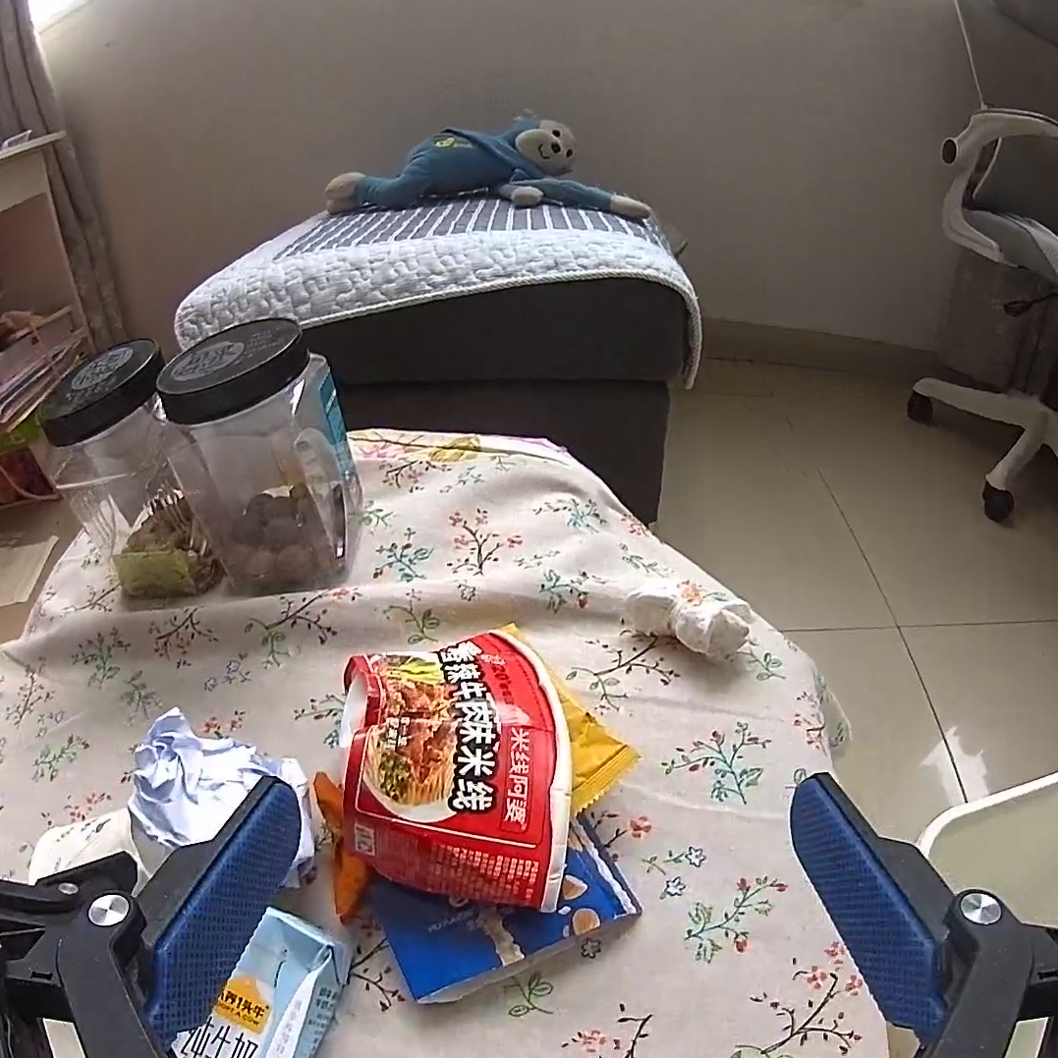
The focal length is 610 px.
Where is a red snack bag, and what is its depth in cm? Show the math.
Location: (461, 760)
Endpoints: (342, 771), (574, 771)
Size in pixels = 574 - 342 = 232 px
Physical size ≈ 8.9 cm
Depth = focal length * physical size / size in pixels = 610 * 8.9 / 232 = 23.4 cm
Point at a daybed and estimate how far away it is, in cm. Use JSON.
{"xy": [451, 269], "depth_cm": 50.6}
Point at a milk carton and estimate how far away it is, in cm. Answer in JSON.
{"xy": [264, 1026], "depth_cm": 18.5}
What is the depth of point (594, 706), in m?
0.316
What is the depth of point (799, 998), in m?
0.210
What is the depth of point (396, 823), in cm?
21.0
